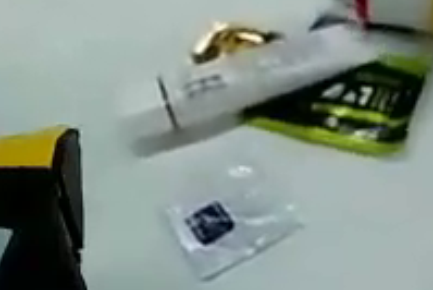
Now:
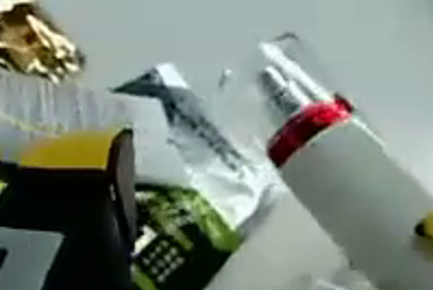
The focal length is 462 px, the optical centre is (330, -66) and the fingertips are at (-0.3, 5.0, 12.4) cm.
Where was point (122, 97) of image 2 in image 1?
[310, 31]
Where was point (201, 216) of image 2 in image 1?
[397, 65]
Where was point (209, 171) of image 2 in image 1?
[389, 41]
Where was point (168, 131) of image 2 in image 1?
[351, 36]
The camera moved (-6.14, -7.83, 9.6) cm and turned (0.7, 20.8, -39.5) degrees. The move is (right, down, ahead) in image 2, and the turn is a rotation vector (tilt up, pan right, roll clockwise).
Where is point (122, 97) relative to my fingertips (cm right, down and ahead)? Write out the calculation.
Match in image 1: (310, 31)
Lens distortion: too large to triangulate
Depth: about 22.6 cm
Right of the camera: about -11.5 cm
Down from the camera: about 9.0 cm
From the fingertips = (right, down, depth) - fingertips = (-11.5, 9.0, 22.6) - (-0.3, 5.0, 12.4) = (-11.2, 4.0, 10.2) cm
Between the fingers? no
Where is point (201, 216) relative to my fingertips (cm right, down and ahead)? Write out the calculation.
Match in image 1: (397, 65)
Lens distortion: too large to triangulate
Depth: about 20.7 cm
Right of the camera: about -6.9 cm
Down from the camera: about 15.1 cm
From the fingertips = (right, down, depth) - fingertips = (-6.9, 15.1, 20.7) - (-0.3, 5.0, 12.4) = (-6.6, 10.1, 8.3) cm
Between the fingers? no
